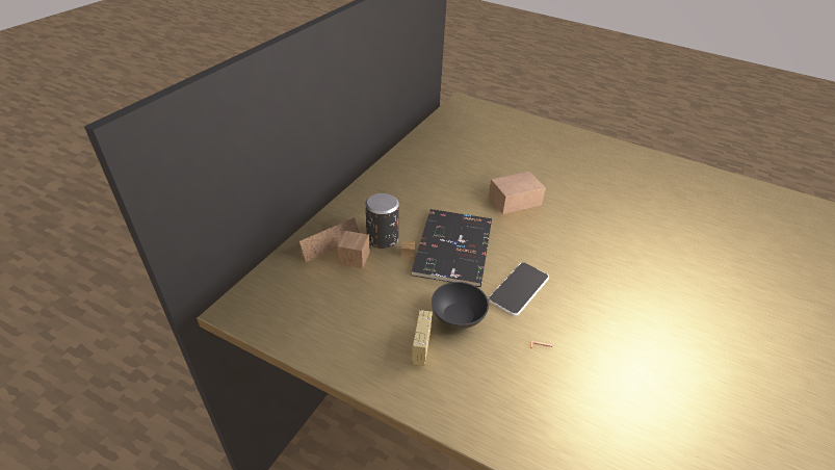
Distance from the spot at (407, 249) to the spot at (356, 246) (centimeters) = 12 cm
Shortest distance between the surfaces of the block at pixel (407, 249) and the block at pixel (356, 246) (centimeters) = 7 cm
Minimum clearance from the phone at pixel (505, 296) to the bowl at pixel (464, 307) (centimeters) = 3 cm
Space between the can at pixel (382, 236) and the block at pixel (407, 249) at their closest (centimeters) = 2 cm
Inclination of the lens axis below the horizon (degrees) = 41°
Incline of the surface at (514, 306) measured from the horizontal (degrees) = 1°
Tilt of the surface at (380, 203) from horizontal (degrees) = 0°
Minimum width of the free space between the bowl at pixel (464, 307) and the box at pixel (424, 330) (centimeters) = 1 cm
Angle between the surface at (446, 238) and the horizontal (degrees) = 0°
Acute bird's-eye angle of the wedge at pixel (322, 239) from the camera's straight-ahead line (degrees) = 50°
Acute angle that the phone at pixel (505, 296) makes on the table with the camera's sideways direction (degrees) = 52°
